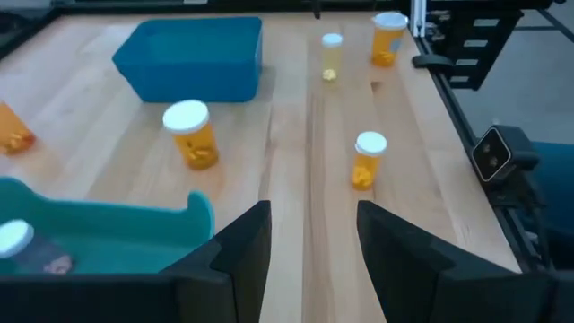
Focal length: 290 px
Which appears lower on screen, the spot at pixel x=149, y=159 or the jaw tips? the jaw tips
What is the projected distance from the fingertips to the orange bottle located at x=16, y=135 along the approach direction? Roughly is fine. 0.24 meters
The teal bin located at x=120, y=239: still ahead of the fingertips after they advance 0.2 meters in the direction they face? no
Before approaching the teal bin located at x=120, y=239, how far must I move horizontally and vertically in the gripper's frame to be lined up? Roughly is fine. left: 0.17 meters, then down: 0.10 meters
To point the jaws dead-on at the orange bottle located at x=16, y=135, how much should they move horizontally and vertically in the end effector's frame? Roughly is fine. left: 0.34 meters, then down: 0.03 meters
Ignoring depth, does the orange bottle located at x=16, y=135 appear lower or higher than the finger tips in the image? higher
